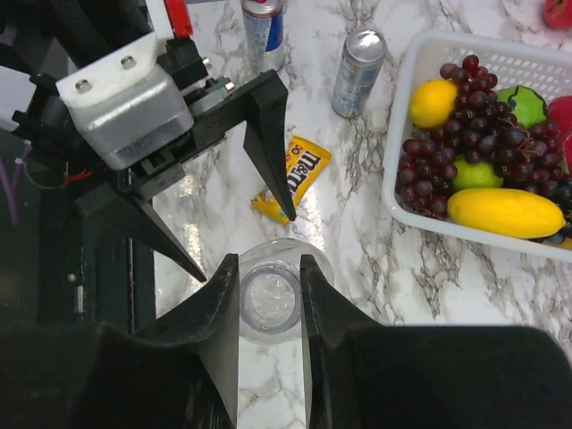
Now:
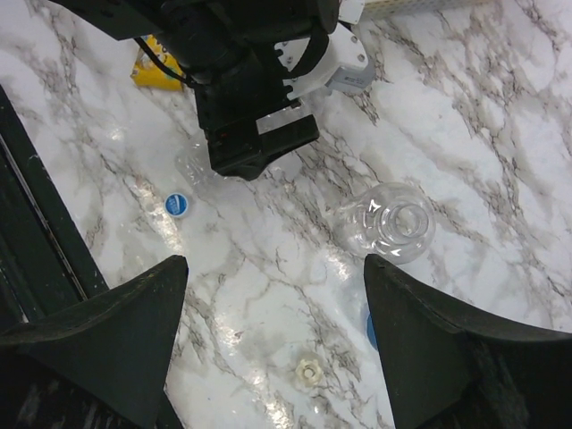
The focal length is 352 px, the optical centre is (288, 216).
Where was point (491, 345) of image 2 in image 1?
on the gripper
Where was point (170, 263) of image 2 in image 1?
on the gripper
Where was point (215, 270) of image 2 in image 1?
[252, 389]
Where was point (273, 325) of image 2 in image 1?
out of view
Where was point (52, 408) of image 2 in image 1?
on the gripper
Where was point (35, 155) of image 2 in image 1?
hidden
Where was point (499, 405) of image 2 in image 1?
on the gripper
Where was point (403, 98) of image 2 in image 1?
[466, 305]
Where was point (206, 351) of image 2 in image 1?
out of view
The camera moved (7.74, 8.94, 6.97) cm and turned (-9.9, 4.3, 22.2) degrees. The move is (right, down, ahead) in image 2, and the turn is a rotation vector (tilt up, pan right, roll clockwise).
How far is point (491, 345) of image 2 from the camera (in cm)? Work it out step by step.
In image 1: it moves with the camera, so can't triangulate
Depth by eye ≈ 5.6 cm
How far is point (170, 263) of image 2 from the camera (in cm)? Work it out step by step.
In image 1: it moves with the camera, so can't triangulate
Depth by eye ≈ 13.2 cm
